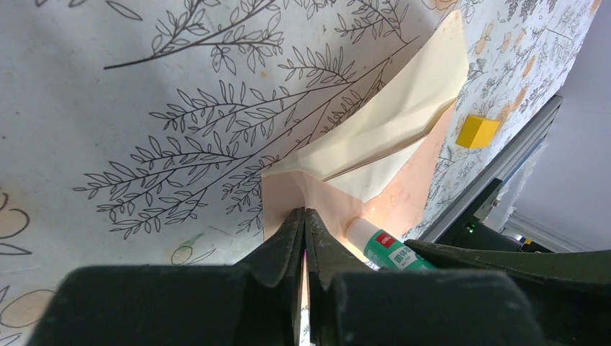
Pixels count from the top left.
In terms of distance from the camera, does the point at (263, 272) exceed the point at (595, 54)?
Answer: nope
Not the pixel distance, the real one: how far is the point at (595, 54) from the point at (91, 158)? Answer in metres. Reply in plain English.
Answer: ~0.62 meters
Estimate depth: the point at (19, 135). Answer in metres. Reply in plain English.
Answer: Around 0.07 meters.
